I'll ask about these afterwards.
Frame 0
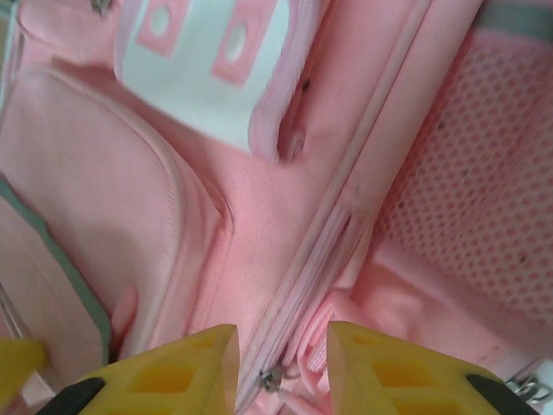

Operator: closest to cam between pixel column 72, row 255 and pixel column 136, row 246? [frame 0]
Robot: pixel column 136, row 246
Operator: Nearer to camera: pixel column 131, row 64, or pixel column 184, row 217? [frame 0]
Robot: pixel column 184, row 217
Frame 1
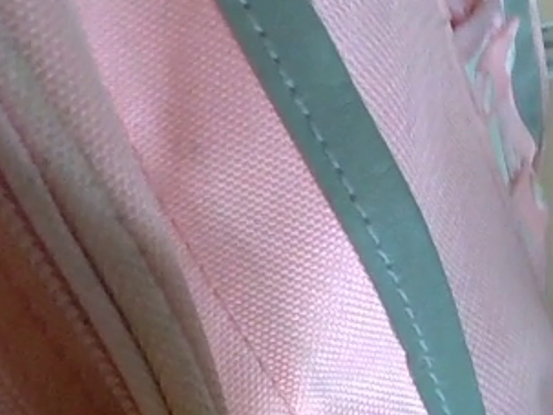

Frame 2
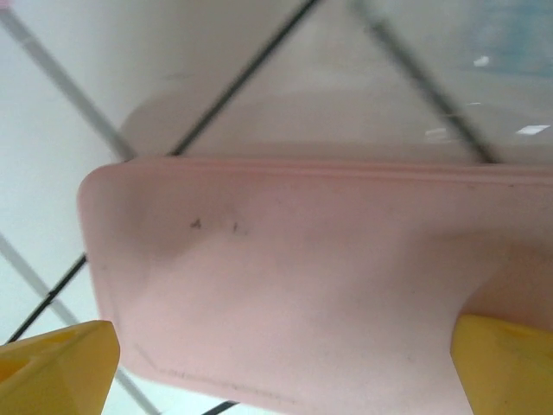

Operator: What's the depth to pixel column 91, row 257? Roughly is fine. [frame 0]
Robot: about 17 centimetres
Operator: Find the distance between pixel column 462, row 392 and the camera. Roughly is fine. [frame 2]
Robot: about 11 centimetres
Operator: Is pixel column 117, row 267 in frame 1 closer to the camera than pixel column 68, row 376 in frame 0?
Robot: yep
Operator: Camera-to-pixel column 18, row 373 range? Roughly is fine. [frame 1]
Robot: about 7 centimetres
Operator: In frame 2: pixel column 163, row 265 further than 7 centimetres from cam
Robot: yep
